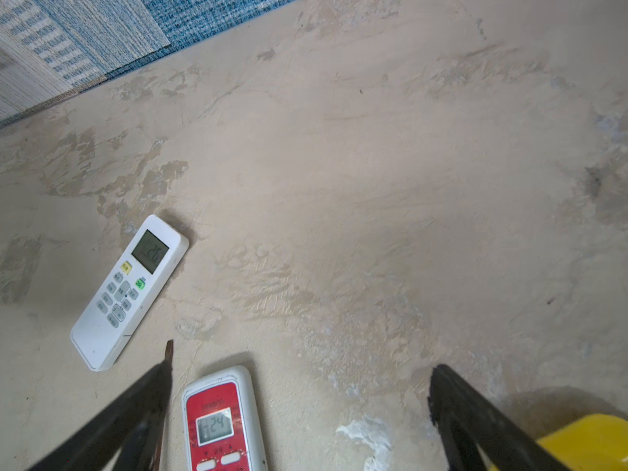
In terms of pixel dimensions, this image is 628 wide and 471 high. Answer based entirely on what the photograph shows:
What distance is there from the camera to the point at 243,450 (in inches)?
6.79

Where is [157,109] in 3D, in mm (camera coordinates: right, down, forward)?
(-202, -152, 331)

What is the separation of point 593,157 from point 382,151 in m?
0.14

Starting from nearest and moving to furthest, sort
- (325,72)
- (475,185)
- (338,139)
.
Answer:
(475,185) < (338,139) < (325,72)

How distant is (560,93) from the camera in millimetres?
207

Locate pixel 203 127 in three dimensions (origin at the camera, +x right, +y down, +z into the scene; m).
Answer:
(-0.128, -0.117, 0.298)

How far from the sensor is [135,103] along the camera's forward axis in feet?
1.14

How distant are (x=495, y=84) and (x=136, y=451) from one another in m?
0.30

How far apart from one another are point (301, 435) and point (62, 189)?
404 mm

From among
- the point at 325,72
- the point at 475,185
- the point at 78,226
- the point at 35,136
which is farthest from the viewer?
the point at 35,136

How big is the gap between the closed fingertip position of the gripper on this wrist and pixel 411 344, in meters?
0.11

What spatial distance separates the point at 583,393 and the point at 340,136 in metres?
0.23

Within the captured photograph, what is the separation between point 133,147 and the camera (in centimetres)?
32.1

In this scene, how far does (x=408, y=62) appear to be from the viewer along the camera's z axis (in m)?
0.25

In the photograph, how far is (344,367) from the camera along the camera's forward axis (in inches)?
7.38

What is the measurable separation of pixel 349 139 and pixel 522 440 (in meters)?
0.22

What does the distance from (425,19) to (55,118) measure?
1.745 ft

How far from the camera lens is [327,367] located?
0.624ft

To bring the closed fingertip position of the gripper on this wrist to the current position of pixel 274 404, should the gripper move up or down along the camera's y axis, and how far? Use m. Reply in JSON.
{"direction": "down", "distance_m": 0.065}

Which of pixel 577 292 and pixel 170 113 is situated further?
pixel 170 113

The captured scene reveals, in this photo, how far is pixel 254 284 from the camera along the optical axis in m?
0.22

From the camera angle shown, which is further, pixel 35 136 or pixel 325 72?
pixel 35 136

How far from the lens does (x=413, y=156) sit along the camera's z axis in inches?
8.73

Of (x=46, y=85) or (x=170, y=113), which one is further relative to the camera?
(x=46, y=85)

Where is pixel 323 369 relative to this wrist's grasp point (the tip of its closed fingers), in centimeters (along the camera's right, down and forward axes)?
(1.2, 4.0, 9.6)

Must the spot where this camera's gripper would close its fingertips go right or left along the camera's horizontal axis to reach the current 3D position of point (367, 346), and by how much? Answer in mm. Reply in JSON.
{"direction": "right", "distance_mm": 43}

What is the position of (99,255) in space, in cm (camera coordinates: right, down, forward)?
(-23.8, 2.1, 28.2)
